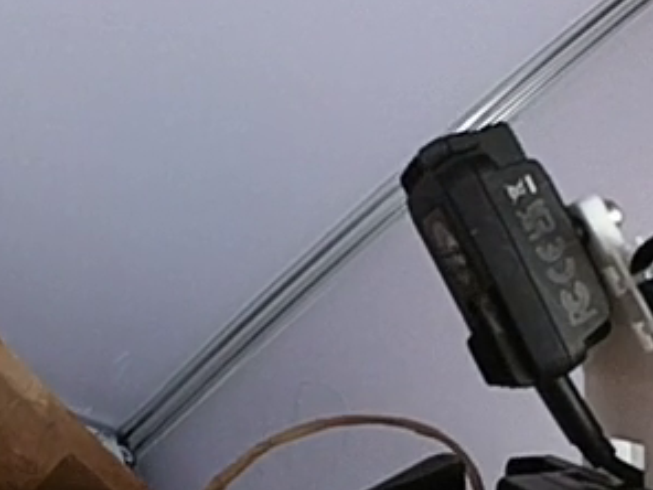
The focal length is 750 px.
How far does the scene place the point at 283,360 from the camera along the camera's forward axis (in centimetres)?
88.5

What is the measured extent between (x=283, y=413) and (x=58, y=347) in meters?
0.270

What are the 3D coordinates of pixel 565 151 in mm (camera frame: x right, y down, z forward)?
(274, -114, 831)

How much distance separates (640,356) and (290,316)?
770 millimetres

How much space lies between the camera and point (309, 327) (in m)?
0.889

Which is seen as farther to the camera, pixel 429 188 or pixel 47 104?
pixel 47 104

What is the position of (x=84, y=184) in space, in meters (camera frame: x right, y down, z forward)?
(-0.229, -0.062, 0.688)

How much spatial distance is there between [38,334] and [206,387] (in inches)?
9.36

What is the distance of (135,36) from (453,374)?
46.4 cm

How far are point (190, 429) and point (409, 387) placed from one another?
29.4 cm

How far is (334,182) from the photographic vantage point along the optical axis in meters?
0.859

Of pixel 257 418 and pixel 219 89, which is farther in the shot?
pixel 257 418

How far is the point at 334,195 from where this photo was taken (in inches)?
34.40

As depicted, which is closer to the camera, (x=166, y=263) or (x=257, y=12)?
(x=257, y=12)

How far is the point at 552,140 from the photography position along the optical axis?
845mm

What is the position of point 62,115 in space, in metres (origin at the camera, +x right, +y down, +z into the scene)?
(-0.233, -0.120, 0.634)

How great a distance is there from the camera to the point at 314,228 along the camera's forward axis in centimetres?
89.2

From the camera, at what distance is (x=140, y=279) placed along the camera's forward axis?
794 mm

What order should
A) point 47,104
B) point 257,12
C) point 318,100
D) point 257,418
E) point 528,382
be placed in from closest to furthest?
point 528,382
point 47,104
point 257,12
point 318,100
point 257,418

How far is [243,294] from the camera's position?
896mm

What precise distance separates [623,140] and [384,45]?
28.9 centimetres

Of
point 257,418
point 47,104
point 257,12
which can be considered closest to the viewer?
point 47,104

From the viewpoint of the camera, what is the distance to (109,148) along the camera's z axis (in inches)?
26.83
